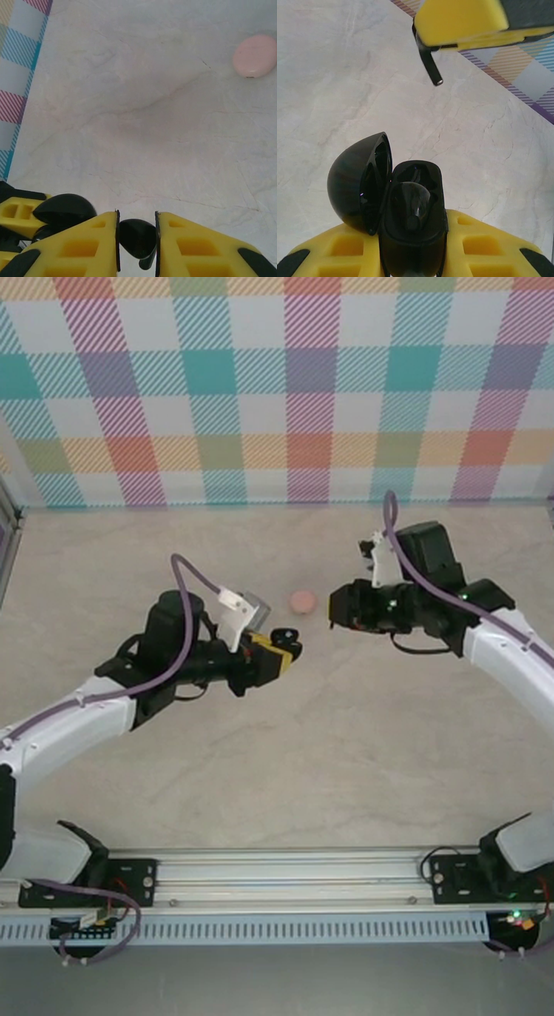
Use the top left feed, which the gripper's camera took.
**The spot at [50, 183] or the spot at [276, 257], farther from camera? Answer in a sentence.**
It would be the spot at [50, 183].

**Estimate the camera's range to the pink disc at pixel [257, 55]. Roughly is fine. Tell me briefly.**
About 0.26 metres.

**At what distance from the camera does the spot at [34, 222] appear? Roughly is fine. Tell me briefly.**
About 0.16 metres.

